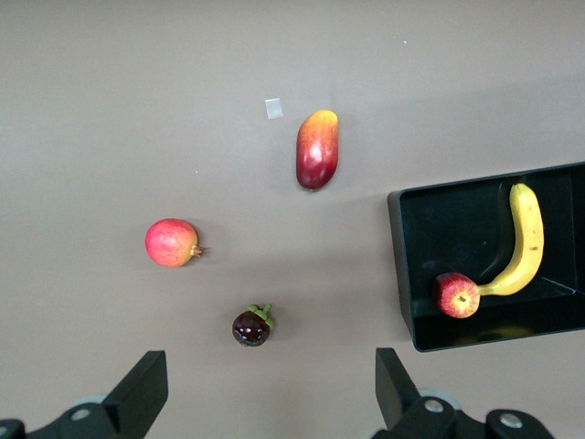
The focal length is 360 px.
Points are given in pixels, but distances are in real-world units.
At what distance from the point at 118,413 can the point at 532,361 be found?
719 millimetres

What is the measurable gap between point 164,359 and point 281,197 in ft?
1.450

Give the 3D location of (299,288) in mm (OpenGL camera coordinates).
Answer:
(7, -111, -604)

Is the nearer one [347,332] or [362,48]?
[362,48]

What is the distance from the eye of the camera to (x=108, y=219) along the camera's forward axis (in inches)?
23.39

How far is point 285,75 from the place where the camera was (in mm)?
559

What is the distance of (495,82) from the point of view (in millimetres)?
556

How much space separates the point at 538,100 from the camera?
1.831ft

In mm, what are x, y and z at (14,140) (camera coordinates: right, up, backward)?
(-464, 137, -579)

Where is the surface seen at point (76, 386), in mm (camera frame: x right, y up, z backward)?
(-397, -295, -637)

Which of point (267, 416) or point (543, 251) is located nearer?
point (543, 251)

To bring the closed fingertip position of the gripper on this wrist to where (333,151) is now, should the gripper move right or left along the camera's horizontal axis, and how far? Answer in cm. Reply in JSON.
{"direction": "right", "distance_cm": 6.6}

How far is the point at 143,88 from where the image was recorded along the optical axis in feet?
1.854

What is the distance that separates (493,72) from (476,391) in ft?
1.784

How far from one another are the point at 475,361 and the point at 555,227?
267mm

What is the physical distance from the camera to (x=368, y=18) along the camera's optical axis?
54.6 cm

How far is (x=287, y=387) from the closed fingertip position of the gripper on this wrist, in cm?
51.8

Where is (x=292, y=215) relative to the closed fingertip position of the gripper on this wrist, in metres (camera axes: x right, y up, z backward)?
(0.005, 0.076, -0.424)

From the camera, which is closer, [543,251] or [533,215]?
[533,215]

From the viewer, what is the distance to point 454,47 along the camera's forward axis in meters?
0.550

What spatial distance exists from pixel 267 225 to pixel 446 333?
0.329m

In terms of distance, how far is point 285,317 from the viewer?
611 mm

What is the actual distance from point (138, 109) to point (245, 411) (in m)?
0.553

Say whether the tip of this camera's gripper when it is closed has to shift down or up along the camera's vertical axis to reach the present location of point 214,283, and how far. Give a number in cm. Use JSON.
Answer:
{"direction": "down", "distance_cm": 4.1}

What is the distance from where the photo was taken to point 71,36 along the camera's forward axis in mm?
556
